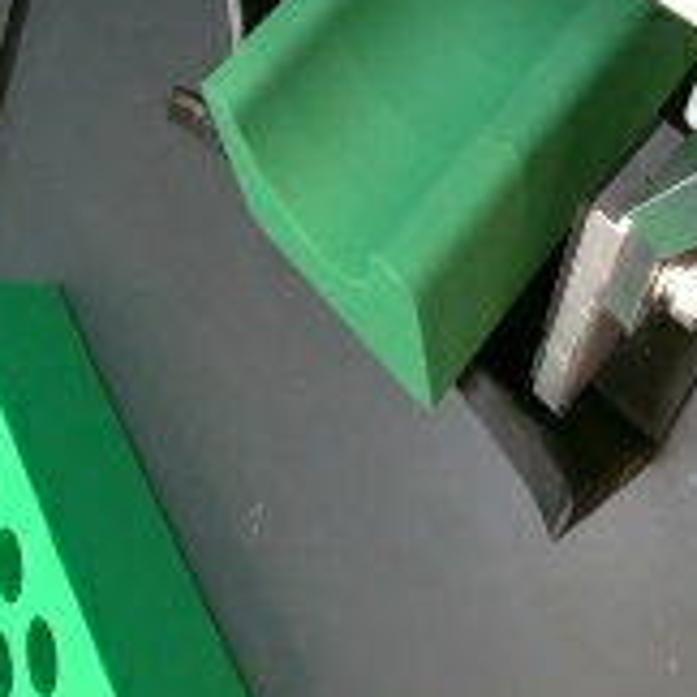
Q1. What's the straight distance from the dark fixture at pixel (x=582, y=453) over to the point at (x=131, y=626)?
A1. about 17.8 cm

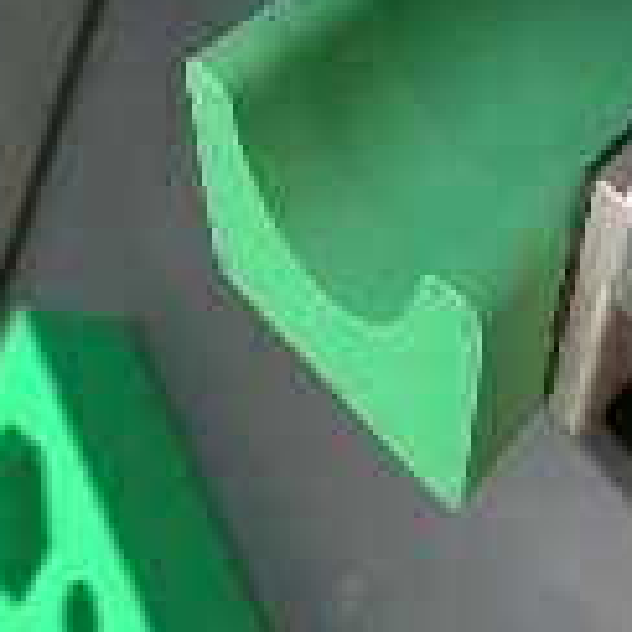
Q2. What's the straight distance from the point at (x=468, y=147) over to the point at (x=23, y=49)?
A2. about 29.6 cm

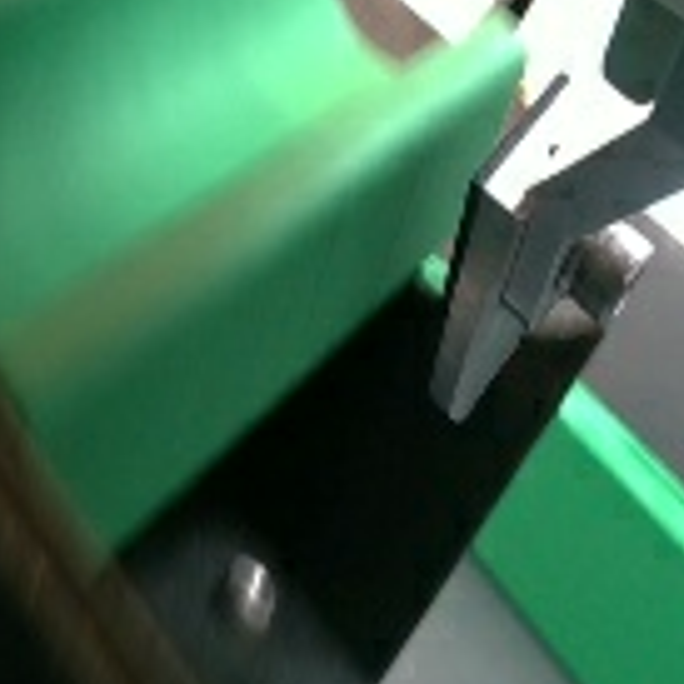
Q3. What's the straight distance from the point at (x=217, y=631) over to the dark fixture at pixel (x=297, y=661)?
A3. about 1.9 cm

